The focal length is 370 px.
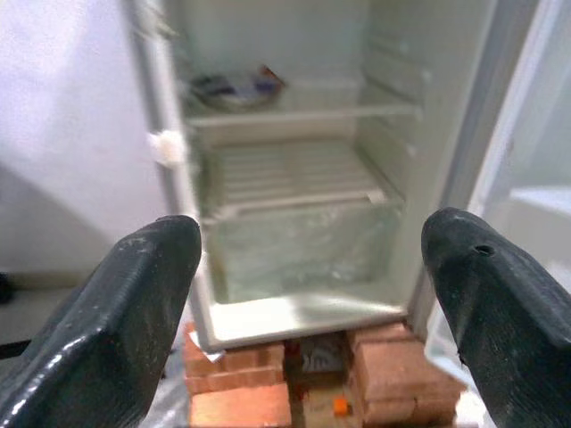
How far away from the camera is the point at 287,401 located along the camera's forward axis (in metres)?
0.746

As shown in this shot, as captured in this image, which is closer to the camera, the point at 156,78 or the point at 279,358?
the point at 156,78

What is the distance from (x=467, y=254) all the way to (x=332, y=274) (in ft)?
2.267

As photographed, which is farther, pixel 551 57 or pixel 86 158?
pixel 86 158

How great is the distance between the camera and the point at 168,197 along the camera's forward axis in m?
0.481

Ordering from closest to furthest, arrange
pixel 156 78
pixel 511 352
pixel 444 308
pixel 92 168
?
pixel 511 352 → pixel 444 308 → pixel 156 78 → pixel 92 168

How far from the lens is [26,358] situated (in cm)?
5.5

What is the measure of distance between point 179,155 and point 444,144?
1.236 feet

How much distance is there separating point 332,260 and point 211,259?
0.240m

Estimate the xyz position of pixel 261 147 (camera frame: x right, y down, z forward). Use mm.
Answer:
(-56, -145, 800)

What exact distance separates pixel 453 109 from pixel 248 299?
50.3 centimetres

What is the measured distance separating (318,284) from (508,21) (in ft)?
1.778

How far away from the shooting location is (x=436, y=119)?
550mm

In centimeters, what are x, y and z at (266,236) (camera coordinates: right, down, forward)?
(-3.8, 4.1, 66.2)

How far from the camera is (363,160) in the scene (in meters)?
0.763

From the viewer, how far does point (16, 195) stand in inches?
35.75

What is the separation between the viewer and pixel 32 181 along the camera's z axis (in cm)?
89.4

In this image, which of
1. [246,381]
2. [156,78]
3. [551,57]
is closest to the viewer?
[551,57]

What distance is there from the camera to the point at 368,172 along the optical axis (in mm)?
717

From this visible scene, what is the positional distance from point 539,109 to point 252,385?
69.6 cm

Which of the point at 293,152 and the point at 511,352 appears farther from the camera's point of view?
the point at 293,152

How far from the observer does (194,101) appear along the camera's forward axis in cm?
55.9

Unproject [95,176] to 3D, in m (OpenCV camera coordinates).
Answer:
(-0.480, -0.092, 0.909)
